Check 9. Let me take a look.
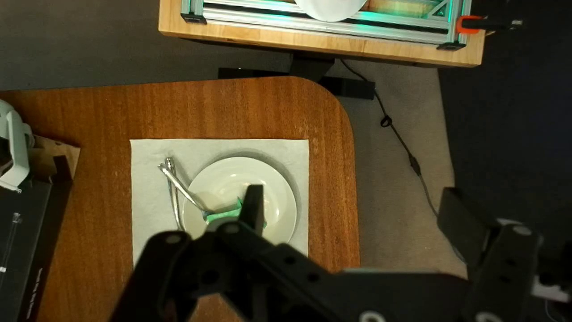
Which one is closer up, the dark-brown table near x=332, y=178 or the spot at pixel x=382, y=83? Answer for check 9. dark-brown table near x=332, y=178
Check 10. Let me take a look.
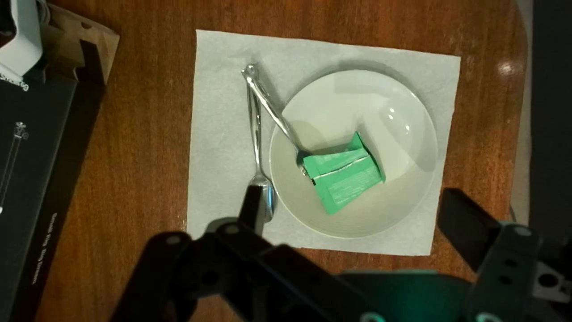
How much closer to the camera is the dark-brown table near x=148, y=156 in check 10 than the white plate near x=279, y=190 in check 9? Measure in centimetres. 20.3
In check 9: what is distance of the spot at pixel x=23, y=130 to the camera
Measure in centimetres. 62.2
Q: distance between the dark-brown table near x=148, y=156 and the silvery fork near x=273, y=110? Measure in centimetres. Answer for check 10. 18.3
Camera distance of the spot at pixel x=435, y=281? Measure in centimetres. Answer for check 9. 9.3
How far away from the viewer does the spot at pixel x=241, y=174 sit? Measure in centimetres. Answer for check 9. 64.4
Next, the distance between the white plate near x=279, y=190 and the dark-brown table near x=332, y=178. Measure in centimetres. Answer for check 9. 11.1
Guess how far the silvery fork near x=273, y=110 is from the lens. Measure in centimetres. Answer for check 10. 41.8
